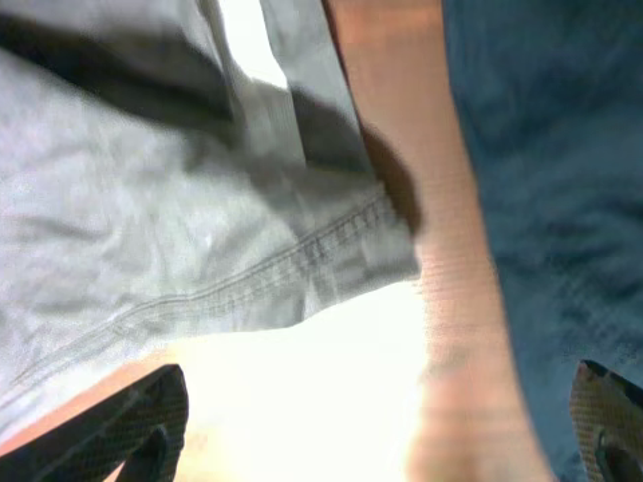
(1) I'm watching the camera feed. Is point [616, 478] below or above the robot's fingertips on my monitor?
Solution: below
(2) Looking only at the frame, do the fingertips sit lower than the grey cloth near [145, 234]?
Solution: yes
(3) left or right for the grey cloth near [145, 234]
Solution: left
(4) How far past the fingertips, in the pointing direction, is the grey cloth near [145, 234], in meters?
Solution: 0.137 meters
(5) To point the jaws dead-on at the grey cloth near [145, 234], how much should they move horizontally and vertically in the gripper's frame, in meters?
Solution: left by 0.123 meters, down by 0.022 meters
